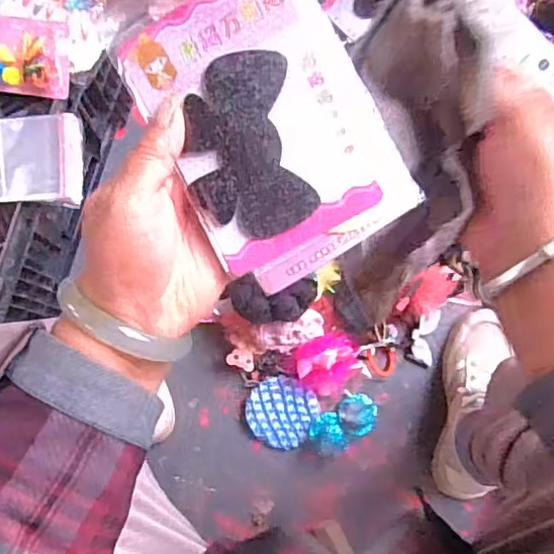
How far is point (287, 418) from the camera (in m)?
0.77
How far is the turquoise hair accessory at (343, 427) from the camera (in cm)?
77.0
